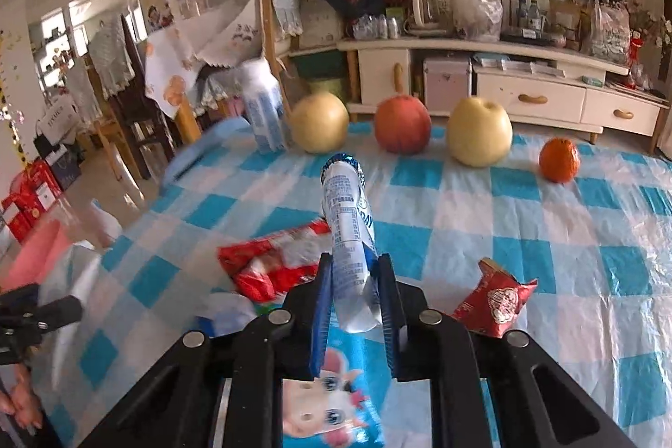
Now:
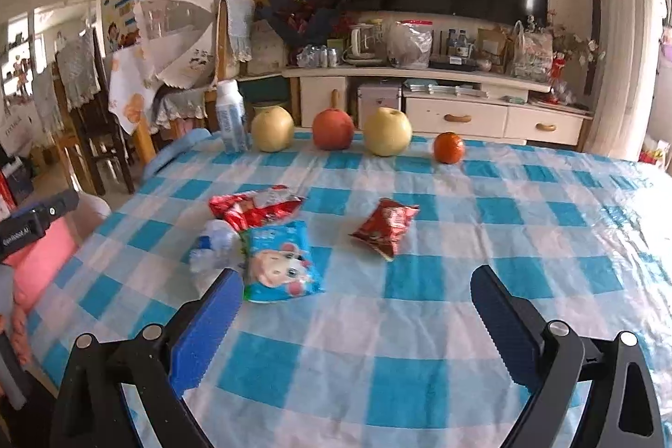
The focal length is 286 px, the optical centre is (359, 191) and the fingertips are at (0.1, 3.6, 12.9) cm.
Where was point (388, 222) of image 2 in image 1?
[495, 314]
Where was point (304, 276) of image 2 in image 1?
[353, 419]
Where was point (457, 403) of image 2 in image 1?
out of view
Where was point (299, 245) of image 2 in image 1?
[348, 357]
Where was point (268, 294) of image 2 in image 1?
[298, 445]
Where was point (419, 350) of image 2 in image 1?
out of view
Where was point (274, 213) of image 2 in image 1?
[313, 274]
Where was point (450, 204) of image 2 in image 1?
[568, 260]
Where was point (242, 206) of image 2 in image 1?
[265, 263]
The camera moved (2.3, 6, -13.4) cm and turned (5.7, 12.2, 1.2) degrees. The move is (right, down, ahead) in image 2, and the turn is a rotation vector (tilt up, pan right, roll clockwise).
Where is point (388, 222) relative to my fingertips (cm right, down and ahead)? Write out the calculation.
Same point in image 1: (495, 314)
Lens distortion: too large to triangulate
Depth by eye ≈ 29.1 cm
Right of the camera = (x - centre x) * depth / focal length = (388 - 359) * 29.1 / 286 = 3.0 cm
Down from the camera = (y - centre y) * depth / focal length = (222 - 191) * 29.1 / 286 = 3.2 cm
Offset = (right, down, depth) - fingertips = (3.0, 3.2, 29.1) - (0.1, 3.6, 12.9) = (2.9, -0.4, 16.2) cm
Between the fingers? no
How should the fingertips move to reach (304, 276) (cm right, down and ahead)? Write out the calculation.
Same point in image 1: (353, 419)
Lens distortion: too large to triangulate
Depth by eye ≈ 22.9 cm
Right of the camera ≈ -4.6 cm
Down from the camera ≈ 7.1 cm
Offset = (right, down, depth) - fingertips = (-4.6, 7.1, 22.9) - (0.1, 3.6, 12.9) = (-4.7, 3.5, 10.0) cm
Between the fingers? no
